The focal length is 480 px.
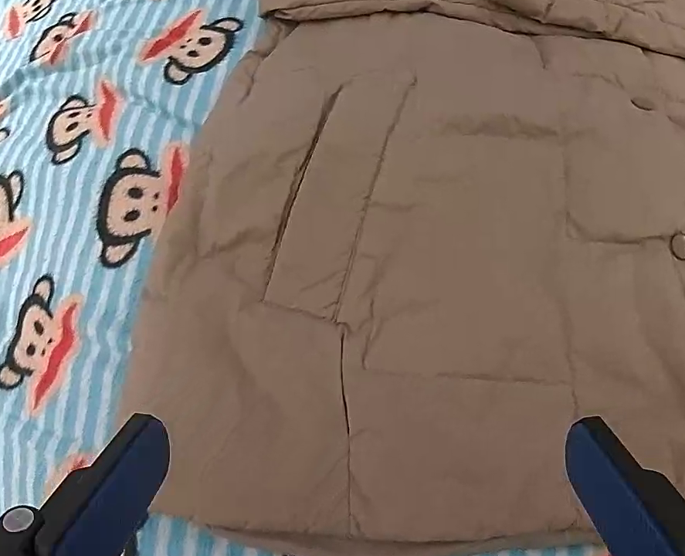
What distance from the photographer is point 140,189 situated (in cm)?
29.7

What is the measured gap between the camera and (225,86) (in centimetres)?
30.1

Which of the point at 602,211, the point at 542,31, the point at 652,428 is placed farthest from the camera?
the point at 542,31

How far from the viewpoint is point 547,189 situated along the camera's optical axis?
237mm

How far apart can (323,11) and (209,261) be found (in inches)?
7.76

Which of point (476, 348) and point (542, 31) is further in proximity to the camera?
point (542, 31)

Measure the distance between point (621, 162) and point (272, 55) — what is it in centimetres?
23.8

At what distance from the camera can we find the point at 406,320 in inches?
8.75

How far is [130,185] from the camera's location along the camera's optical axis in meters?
0.298

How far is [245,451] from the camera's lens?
0.199 metres

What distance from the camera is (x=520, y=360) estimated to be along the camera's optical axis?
0.680 feet

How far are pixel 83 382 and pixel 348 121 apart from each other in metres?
0.218

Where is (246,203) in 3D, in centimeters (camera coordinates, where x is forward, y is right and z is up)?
(25.2, -5.2, 4.0)

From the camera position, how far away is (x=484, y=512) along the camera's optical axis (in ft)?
0.597

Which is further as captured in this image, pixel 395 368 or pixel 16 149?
pixel 16 149

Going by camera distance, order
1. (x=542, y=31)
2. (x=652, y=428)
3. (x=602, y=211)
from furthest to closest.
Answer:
(x=542, y=31) > (x=602, y=211) > (x=652, y=428)

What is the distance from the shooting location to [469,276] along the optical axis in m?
0.226

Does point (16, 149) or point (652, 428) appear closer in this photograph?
point (652, 428)

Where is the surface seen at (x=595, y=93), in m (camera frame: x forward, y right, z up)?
(0.266, 0.164, 0.122)

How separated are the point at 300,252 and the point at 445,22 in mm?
198

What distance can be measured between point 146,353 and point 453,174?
7.21 inches

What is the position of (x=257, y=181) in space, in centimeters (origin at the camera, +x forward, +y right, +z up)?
(25.5, -4.6, 5.3)
